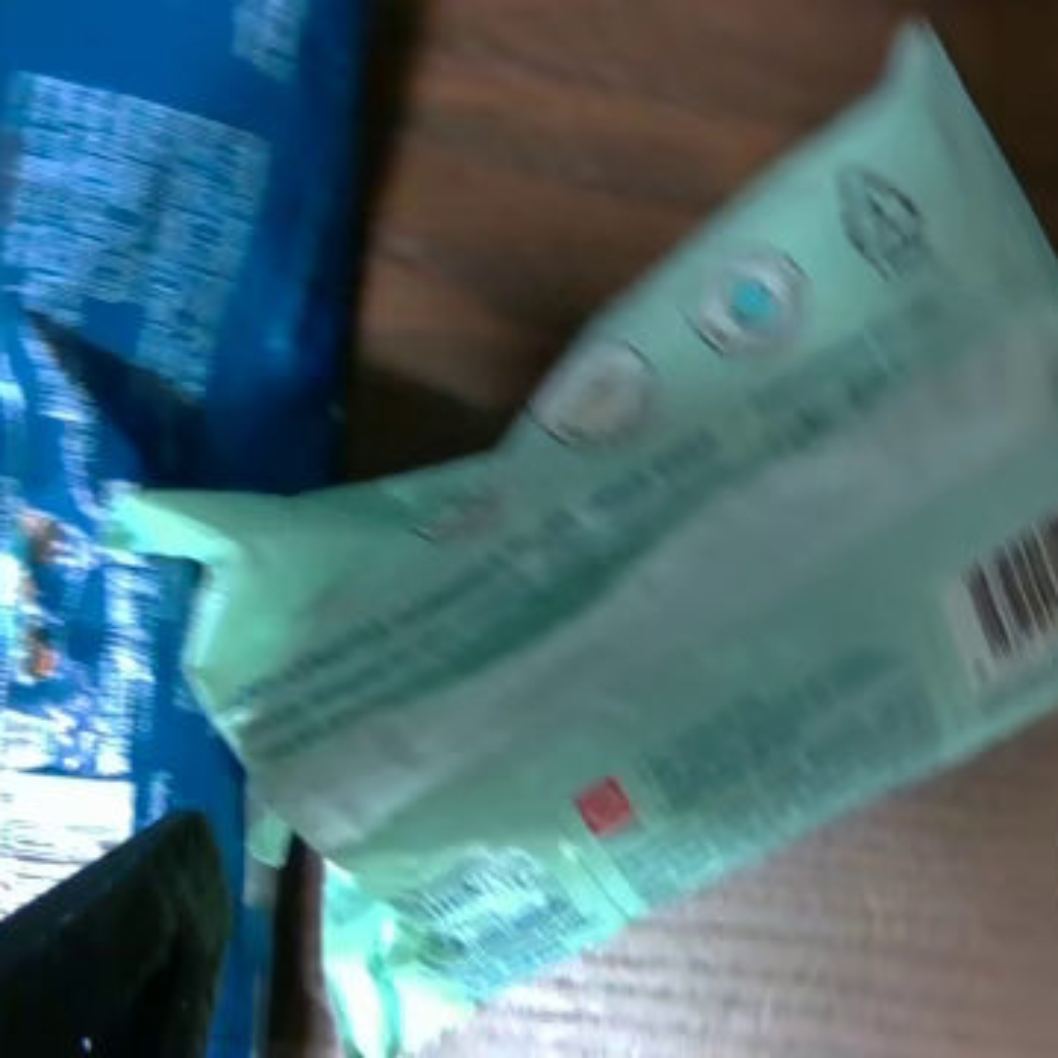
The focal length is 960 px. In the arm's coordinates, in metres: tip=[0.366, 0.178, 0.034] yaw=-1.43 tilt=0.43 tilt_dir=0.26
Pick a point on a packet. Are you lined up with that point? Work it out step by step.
Packet: at (580, 656)
Spot straight below the gripper: (622, 853)
Gap right in the picture ≈ -0.005 m
Gap up in the picture ≈ 0.021 m
Picture right, in the arm's axes = (cos(yaw), sin(yaw)) = (cos(-1.43), sin(-1.43)) = (0.140, -0.990)
Picture up, in the arm's axes = (-sin(yaw), cos(yaw)) = (0.990, 0.140)
Move = gap right * picture right + gap up * picture up = -0.005 * (0.140, -0.990) + 0.021 * (0.990, 0.140) = (0.020, 0.008) m
New position = tip + move = (0.366, 0.178) + (0.020, 0.008) = (0.386, 0.186) m
Distance to move = sqrt(0.020^2 + 0.008^2) = 0.022 m
Lined up (within 0.02 m)? 0.022 >= 0.02, so no
